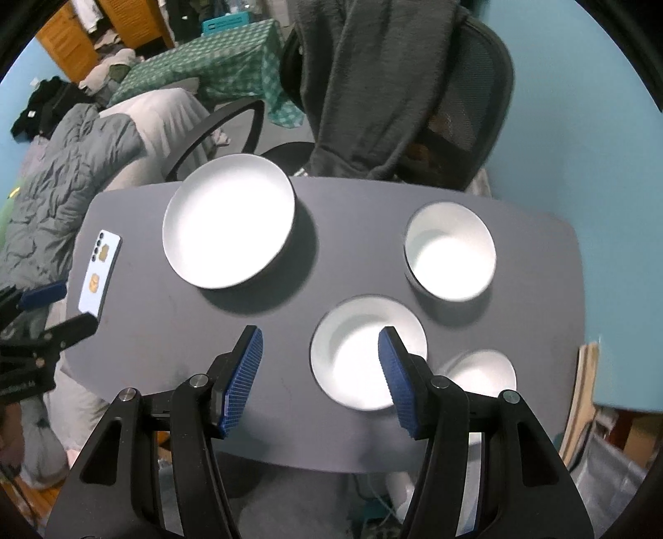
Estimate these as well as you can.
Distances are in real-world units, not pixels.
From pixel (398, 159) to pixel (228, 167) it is 30.9 centimeters.
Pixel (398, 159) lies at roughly 43.6 centimeters from the camera.
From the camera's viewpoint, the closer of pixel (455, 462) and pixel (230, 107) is pixel (455, 462).
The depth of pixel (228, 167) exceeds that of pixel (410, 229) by 4.6 centimeters.
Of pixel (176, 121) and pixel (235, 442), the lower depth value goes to pixel (235, 442).
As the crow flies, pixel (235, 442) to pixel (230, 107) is 61.9 centimeters.
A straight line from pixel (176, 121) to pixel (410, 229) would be 106.4 centimeters long.
